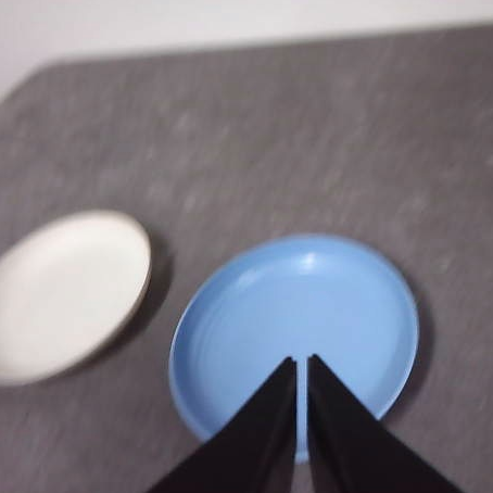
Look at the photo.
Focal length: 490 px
How far am I from the blue plate @ 293,323, measured at the fingertips, in metres? Answer in a sentence.
From the fingertips, the distance to the blue plate @ 293,323 comes to 0.292 metres.
